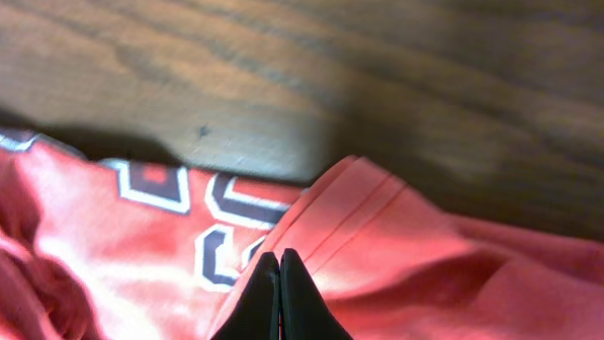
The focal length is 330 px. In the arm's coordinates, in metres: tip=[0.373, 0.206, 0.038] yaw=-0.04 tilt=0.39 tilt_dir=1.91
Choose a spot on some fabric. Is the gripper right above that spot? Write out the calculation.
Fabric: pixel (110, 245)
Going straight down, the gripper lands at: (291, 237)
Offset right in the picture ≈ -0.074 m
Offset up in the picture ≈ -0.005 m
Picture right, in the arm's axes = (cos(yaw), sin(yaw)) = (cos(-0.04), sin(-0.04)) = (0.999, -0.040)
Picture up, in the arm's axes = (-sin(yaw), cos(yaw)) = (0.040, 0.999)
Move = offset right * picture right + offset up * picture up = -0.074 * (0.999, -0.040) + (-0.005) * (0.040, 0.999) = (-0.074, -0.002) m
New position = tip + move = (0.373, 0.206) + (-0.074, -0.002) = (0.299, 0.204) m
Distance to move = sqrt((-0.074)^2 + (-0.002)^2) = 0.074 m
Lined up (within 0.02 m)? 0.074 >= 0.02, so no
